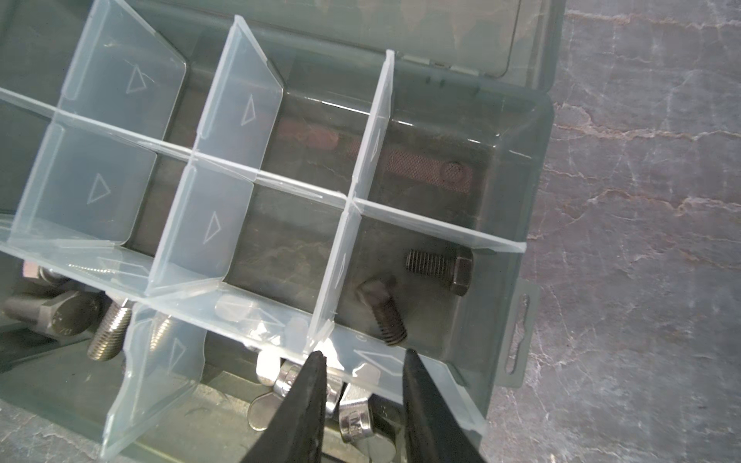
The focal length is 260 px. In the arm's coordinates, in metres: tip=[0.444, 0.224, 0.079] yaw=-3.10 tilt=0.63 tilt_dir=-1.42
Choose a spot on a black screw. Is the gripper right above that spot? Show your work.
Black screw: at (374, 290)
Spot straight below the gripper: (370, 328)
Offset right in the image ≈ 0.003 m
Offset up in the image ≈ 0.021 m
Image right, in the arm's axes = (cos(yaw), sin(yaw)) = (cos(-3.10), sin(-3.10)) = (-0.999, -0.042)
Image up, in the arm's axes = (-sin(yaw), cos(yaw)) = (0.042, -0.999)
Move = offset right × image right + offset up × image up = 0.003 × (-0.999, -0.042) + 0.021 × (0.042, -0.999) = (-0.002, -0.021) m
Target = tip + move = (0.444, 0.224) + (-0.002, -0.021) = (0.442, 0.203) m
Length of the move = √((-0.002)² + (-0.021)²) = 0.021 m
Lined up (within 0.02 m)? 0.021 ≥ 0.02, so no
